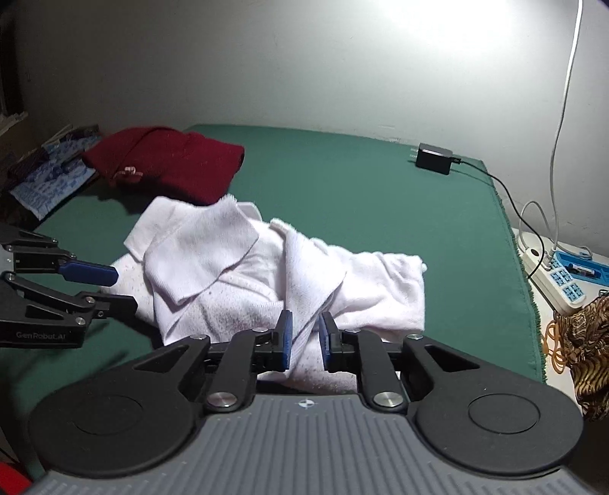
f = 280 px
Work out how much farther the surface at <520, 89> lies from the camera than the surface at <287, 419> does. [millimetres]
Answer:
349
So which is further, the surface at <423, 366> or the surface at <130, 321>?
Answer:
surface at <130, 321>
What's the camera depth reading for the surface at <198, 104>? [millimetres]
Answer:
684
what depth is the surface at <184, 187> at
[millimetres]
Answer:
353
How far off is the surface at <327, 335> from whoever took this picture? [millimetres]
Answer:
103
